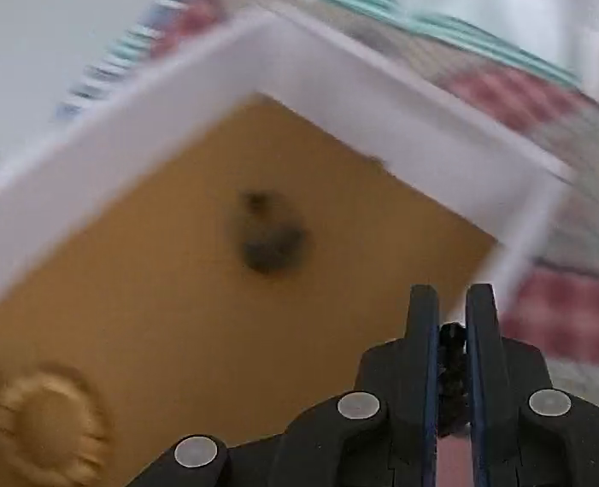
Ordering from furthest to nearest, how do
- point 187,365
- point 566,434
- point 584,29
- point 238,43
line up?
1. point 584,29
2. point 238,43
3. point 187,365
4. point 566,434

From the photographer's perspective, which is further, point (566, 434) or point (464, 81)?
point (464, 81)

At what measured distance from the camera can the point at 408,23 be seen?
60.6 cm

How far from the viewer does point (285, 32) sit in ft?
1.489

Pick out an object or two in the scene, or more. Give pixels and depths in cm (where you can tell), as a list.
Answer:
- dark beaded strand [452,370]
- pale ring-shaped ornament [50,425]
- white box [50,148]: 34.7 cm

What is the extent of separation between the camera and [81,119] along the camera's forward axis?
0.362m

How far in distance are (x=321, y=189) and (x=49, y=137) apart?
9.26 inches

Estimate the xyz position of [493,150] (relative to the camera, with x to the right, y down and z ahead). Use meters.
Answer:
(0.149, -0.071, 0.382)

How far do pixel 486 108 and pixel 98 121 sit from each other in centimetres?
40.0

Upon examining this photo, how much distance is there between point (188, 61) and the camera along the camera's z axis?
40.8 cm

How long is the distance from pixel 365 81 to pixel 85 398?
1.095 feet

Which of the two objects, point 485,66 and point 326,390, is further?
point 485,66

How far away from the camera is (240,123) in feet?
1.634

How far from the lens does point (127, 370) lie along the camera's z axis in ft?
1.188

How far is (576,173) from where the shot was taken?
0.492 meters

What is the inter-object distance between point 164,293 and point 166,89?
0.523 ft

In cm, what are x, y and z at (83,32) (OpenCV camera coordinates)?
(-28.5, -24.2, 58.4)

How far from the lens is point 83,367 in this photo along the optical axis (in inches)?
14.13
